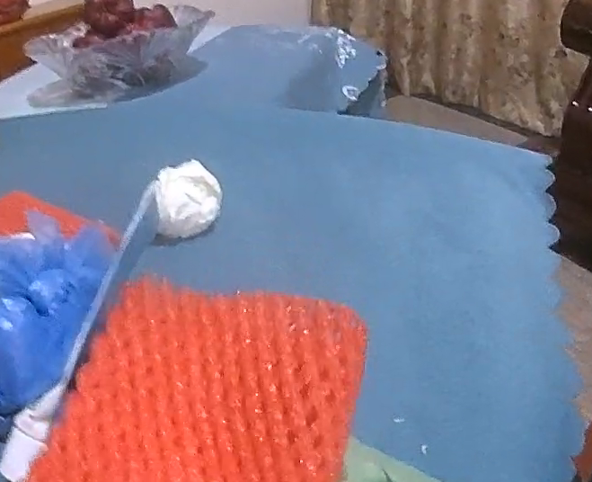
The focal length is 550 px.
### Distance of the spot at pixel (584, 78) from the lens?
46.7 inches.

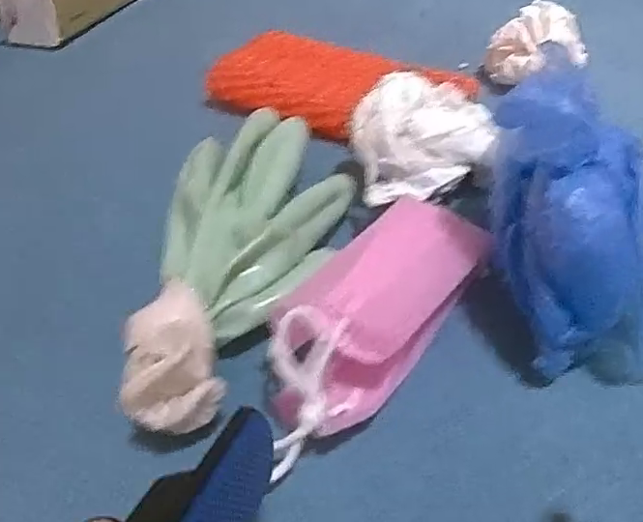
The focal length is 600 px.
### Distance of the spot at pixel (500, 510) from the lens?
6.0 inches.

